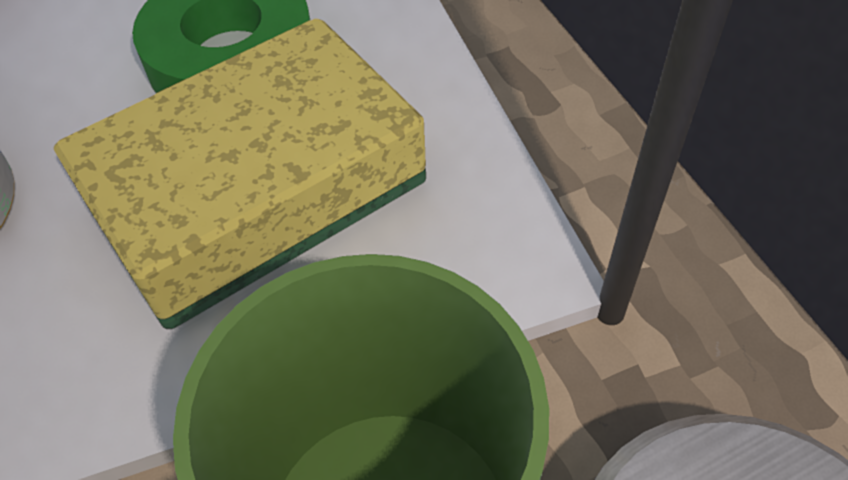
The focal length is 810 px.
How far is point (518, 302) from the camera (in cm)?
26.0
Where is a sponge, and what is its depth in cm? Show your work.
Position in the image: (245, 167)
Opposite edges: (108, 239), (383, 78)
Span in the image = √((383 - 108)² + (239 - 78)²) = 319 px
Actual span ≈ 10.3 cm
Distance from the camera = focal length × actual span / span in the image = 810 × 10.3 / 319 = 26.2 cm
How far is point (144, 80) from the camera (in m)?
0.326
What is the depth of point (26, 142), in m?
0.307
